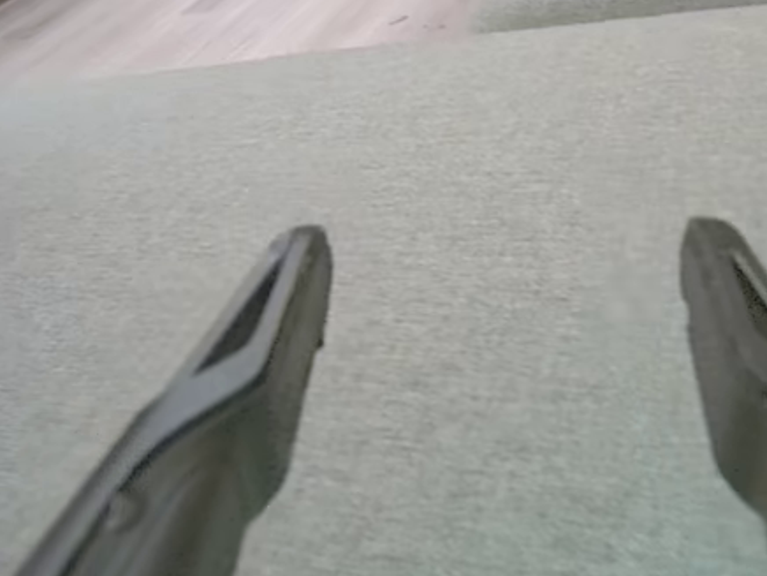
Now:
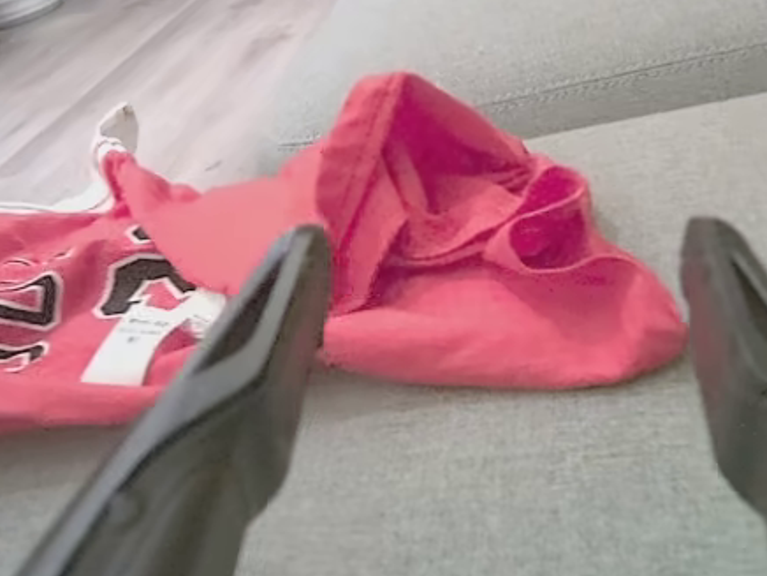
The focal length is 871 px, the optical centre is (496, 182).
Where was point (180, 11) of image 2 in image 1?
out of view
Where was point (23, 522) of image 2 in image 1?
hidden
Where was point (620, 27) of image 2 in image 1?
out of view
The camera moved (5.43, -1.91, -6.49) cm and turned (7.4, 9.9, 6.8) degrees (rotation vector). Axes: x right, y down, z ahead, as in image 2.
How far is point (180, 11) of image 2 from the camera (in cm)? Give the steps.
In image 1: out of view, so can't triangulate
Depth by eye ≈ 263.4 cm
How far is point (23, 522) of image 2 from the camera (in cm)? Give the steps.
In image 1: hidden, so can't triangulate
Depth by eye ≈ 25.1 cm
